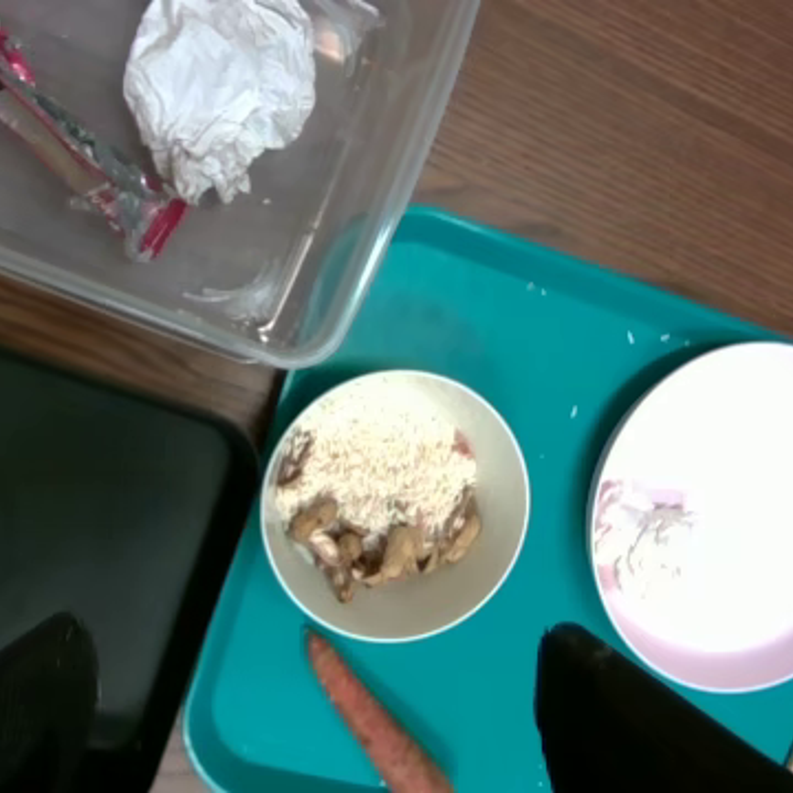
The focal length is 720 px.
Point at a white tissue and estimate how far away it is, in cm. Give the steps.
Pixel: (221, 69)
Edge pixels: (128, 102), (313, 102)
Size in the image = 313 - 128 = 185 px
True size ≈ 7.9 cm
Distance from the camera = focal length * true size / size in the image = 720 * 7.9 / 185 = 30.7 cm
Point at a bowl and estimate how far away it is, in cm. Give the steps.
Pixel: (754, 443)
Edge pixels: (744, 344), (744, 690)
Size in the image = 690 - 344 = 346 px
True size ≈ 18.9 cm
Distance from the camera = focal length * true size / size in the image = 720 * 18.9 / 346 = 39.3 cm
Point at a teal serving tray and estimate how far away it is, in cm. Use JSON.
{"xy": [490, 311], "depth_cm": 35.6}
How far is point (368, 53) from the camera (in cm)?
33.4
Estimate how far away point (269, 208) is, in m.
0.330
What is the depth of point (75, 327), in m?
0.323
